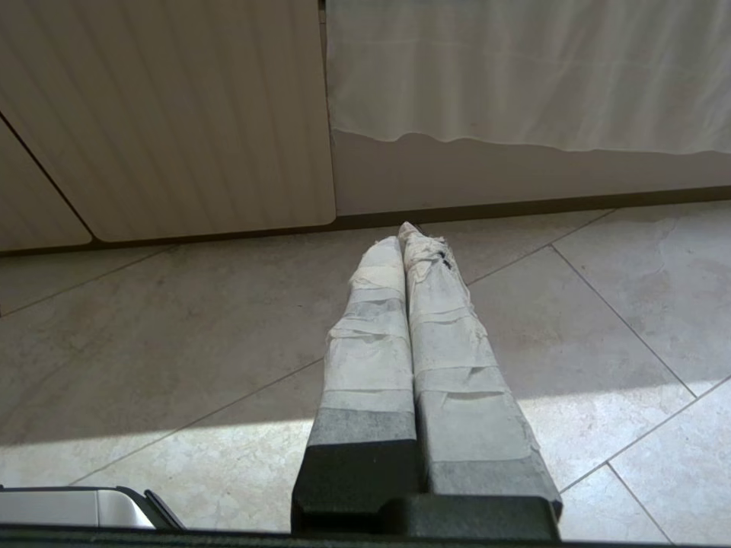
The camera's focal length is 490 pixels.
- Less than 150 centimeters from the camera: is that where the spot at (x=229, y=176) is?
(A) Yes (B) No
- (A)
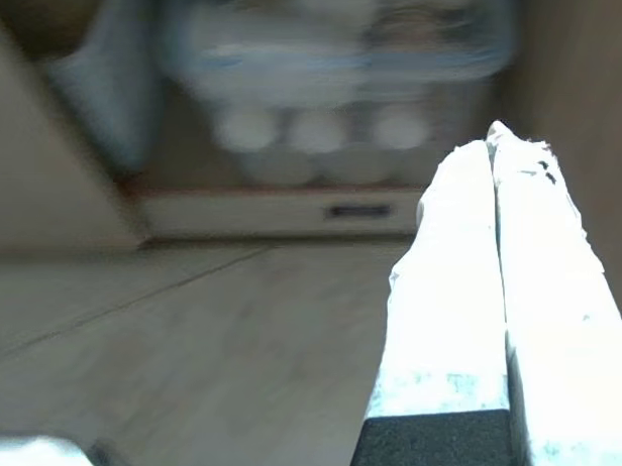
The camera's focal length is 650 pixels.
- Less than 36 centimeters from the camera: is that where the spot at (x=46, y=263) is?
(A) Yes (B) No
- (B)
